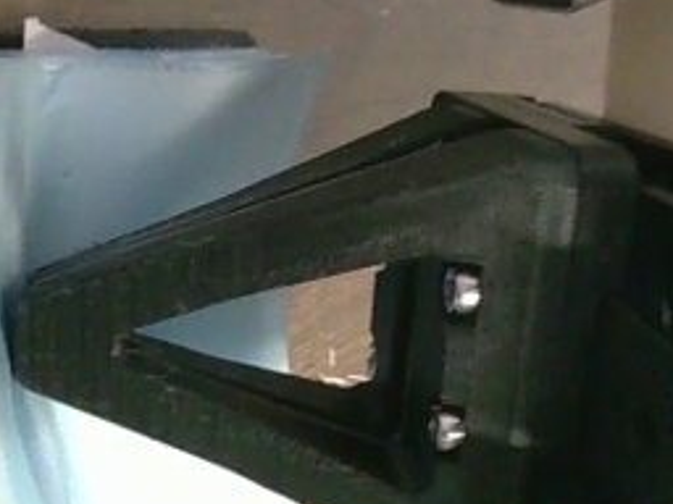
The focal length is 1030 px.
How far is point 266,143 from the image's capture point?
207 millimetres

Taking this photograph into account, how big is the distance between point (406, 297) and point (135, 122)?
0.053 meters

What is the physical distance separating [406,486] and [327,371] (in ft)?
0.345

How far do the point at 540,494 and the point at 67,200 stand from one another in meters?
0.083

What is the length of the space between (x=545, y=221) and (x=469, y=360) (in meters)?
0.023

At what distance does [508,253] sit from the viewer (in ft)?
0.458

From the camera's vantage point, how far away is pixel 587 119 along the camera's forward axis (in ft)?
0.568

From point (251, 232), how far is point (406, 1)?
6.79 inches

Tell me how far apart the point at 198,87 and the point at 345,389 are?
0.060m

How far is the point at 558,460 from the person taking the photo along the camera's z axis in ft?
0.484

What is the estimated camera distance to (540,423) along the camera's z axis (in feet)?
0.478

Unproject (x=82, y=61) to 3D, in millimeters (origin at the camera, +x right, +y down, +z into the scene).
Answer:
(-40, -30, 163)

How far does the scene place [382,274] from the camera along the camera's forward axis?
182 mm

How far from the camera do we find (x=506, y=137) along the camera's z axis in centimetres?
14.3

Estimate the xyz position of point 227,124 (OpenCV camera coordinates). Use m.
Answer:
(-0.020, -0.024, 0.195)

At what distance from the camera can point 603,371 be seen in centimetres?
14.2

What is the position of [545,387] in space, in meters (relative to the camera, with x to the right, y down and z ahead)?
(0.030, 0.019, 0.144)

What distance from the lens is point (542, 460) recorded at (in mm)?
147
